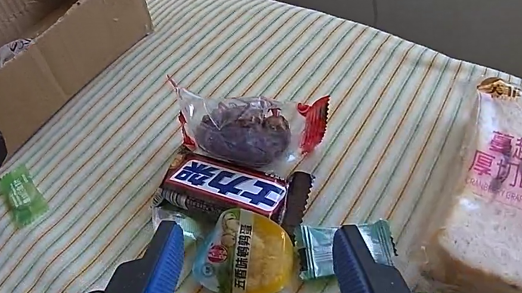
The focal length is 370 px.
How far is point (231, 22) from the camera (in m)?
0.287
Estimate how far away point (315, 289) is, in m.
0.155
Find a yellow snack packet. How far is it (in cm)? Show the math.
Location: (252, 257)
Endpoints: (206, 238), (291, 279)
Size in pixels = √((291 − 206)² + (279 − 238)²) = 94 px
Real size ≈ 4.2 cm
Depth = focal length × real size / size in pixels = 370 × 4.2 / 94 = 16.5 cm
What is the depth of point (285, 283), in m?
0.155
